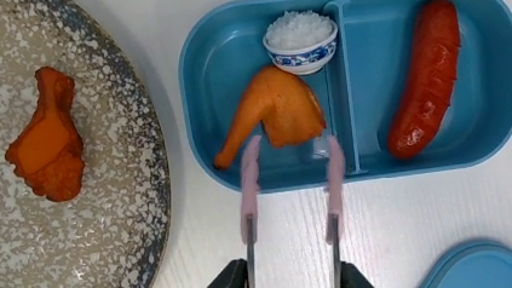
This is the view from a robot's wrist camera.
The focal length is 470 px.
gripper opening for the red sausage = 2.7 centimeters
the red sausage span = 9.3 centimeters
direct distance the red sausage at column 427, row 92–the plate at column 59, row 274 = 24.9 centimeters
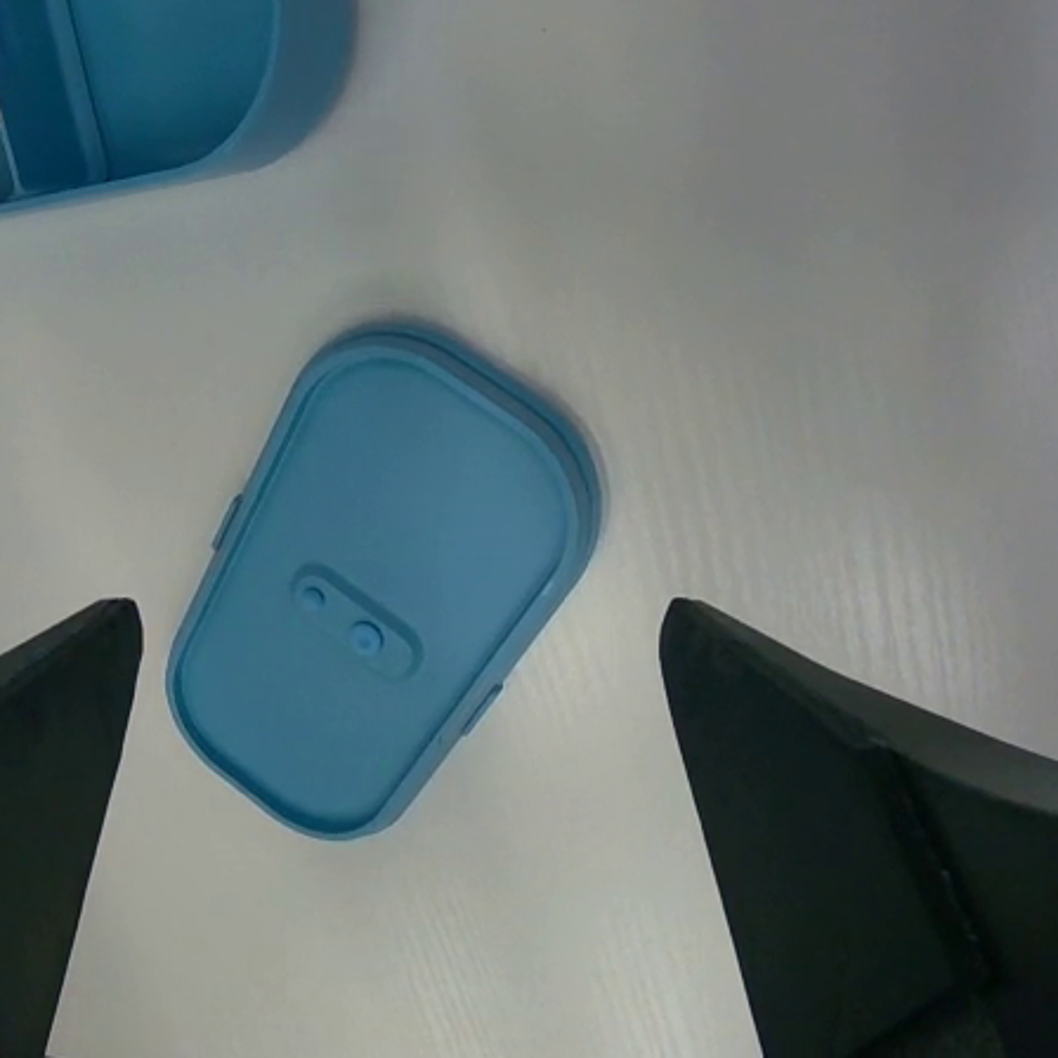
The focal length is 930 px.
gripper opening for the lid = 10.0 centimeters
